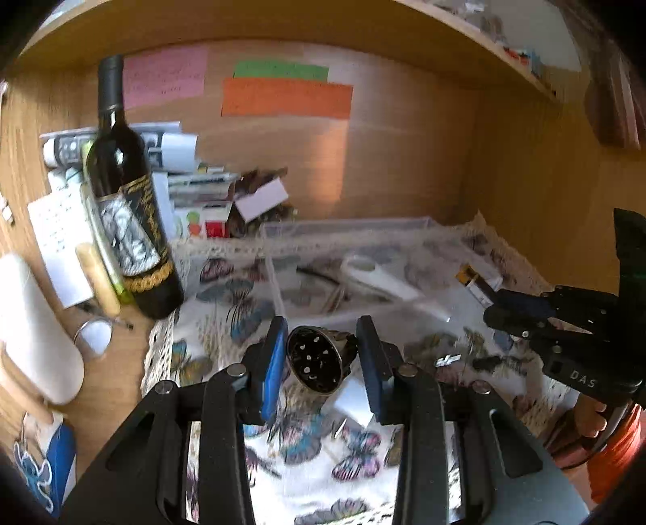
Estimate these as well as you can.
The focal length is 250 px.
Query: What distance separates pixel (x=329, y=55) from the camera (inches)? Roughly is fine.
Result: ~11 in
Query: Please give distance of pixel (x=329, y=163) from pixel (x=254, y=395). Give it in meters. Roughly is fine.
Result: ~0.39 m
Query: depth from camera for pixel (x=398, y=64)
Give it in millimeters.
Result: ~317 mm
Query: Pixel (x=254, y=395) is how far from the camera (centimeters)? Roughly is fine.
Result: ~7 cm
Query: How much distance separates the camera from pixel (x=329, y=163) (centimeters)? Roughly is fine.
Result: ~40 cm
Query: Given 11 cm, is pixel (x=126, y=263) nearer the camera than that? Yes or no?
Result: No
